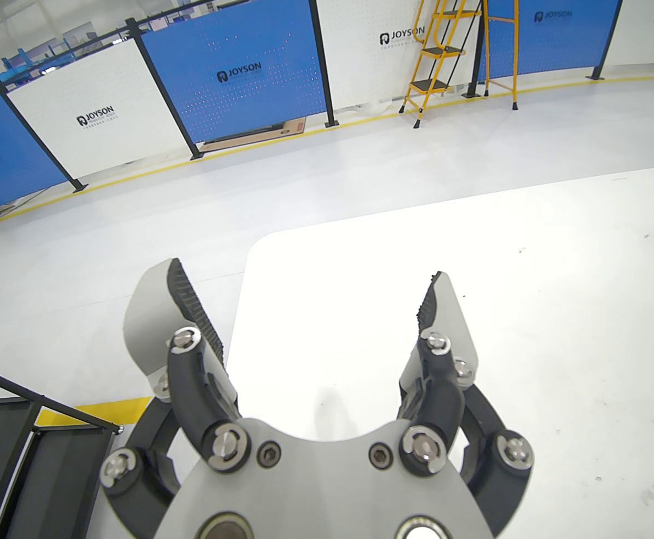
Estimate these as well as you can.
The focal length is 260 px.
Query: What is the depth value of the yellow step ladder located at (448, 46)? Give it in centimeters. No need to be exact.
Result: 197 cm
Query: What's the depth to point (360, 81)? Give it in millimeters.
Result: 2344 mm
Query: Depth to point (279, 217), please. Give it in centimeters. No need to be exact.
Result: 170 cm
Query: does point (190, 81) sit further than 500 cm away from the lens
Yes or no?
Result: no
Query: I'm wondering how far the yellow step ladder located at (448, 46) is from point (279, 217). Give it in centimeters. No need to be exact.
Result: 190 cm
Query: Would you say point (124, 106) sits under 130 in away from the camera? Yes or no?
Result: yes
